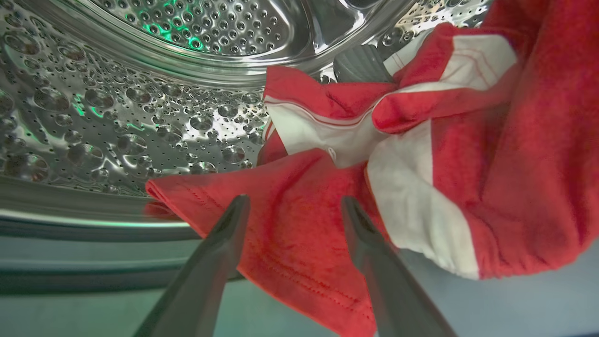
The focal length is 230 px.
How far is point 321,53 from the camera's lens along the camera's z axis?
31.6 cm

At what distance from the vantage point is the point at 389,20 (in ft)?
0.91

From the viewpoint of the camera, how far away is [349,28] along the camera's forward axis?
295 mm

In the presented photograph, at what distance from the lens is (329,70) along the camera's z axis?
0.32m

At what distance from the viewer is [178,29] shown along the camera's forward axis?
291 mm

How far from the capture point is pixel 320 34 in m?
0.30

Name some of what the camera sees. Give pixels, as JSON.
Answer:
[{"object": "clothes", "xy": [491, 154]}, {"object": "drum", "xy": [116, 117]}]

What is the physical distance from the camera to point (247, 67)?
0.33 metres

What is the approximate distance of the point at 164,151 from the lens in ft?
0.79
